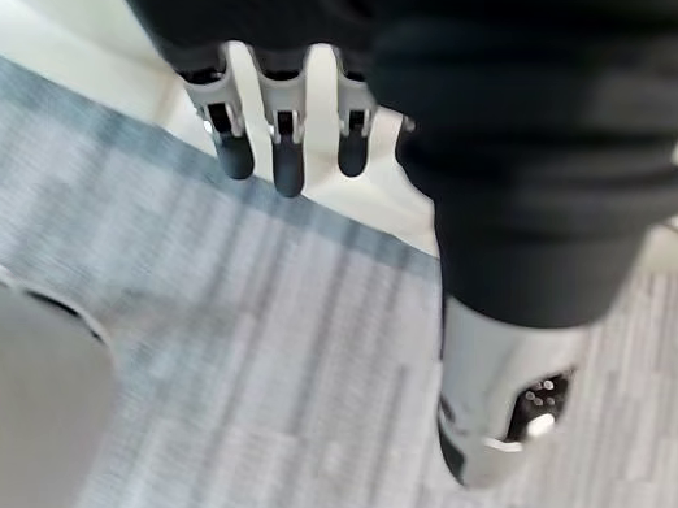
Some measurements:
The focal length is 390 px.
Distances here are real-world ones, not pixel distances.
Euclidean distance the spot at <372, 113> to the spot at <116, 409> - 53 centimeters
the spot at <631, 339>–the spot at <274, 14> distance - 157 centimeters
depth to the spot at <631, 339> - 128 centimeters
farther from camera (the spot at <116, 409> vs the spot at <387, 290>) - the spot at <387, 290>
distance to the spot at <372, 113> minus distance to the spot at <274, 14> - 8 centimeters
